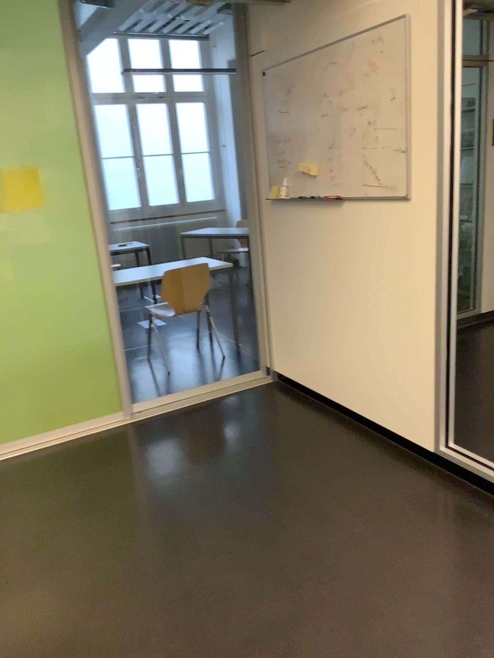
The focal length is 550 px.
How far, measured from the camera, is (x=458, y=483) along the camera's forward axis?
2.52m

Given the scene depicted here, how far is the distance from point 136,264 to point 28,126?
1.94 meters

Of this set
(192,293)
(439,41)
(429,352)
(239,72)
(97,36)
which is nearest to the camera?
(439,41)

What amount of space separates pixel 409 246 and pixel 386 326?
451 mm

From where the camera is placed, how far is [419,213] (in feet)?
8.02

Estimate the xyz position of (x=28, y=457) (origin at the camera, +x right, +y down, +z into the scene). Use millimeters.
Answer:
(-1232, 769, 3109)

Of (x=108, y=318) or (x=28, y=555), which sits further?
(x=108, y=318)

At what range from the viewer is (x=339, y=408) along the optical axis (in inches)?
130

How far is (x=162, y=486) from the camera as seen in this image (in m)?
2.72

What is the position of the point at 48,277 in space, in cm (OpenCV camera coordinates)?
(-113, -25, 315)

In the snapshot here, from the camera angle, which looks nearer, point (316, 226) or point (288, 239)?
point (316, 226)

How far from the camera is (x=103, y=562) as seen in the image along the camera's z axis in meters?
2.20

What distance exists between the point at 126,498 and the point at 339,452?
1.11m

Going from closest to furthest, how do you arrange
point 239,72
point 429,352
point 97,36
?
1. point 429,352
2. point 97,36
3. point 239,72

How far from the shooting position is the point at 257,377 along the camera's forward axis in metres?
3.98

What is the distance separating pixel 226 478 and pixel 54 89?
226cm

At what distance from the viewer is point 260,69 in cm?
336

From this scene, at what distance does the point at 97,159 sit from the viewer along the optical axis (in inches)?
125

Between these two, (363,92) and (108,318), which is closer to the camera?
(363,92)

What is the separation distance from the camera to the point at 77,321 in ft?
10.8

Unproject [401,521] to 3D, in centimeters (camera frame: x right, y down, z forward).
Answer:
(65, 83, 229)

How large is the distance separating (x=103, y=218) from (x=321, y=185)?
4.27 feet

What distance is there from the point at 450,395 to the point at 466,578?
860 millimetres
